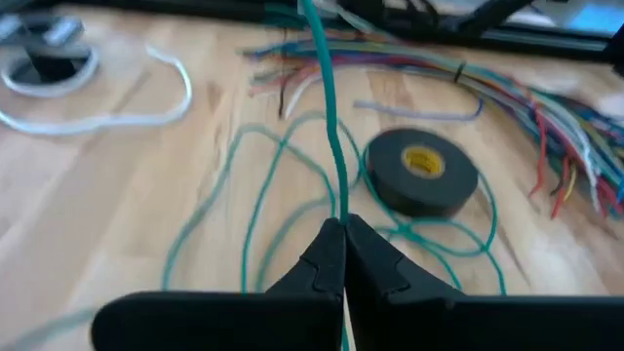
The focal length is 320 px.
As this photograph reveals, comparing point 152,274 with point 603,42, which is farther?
point 603,42

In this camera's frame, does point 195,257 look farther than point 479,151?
No

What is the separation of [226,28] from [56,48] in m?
0.174

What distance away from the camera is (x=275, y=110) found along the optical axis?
27.2 centimetres

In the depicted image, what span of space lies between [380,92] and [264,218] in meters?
0.187

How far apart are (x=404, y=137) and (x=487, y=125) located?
115 mm

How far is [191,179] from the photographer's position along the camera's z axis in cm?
21.0

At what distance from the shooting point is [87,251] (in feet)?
0.552

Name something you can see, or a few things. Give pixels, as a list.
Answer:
- white cord (109, 120)
- teal cord (343, 195)

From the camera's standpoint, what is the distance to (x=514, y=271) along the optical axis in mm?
189

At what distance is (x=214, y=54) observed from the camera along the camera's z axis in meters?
0.328

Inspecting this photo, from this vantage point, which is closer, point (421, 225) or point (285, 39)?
point (421, 225)

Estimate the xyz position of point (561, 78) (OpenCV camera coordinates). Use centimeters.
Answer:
(30.3, -12.3, 38.3)

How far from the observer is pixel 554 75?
1.264 feet

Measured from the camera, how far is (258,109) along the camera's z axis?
0.270 m

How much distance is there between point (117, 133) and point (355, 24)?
28.2cm

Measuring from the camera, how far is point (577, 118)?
26.8 centimetres

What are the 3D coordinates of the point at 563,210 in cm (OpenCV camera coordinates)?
(18.2, 2.3, 22.8)
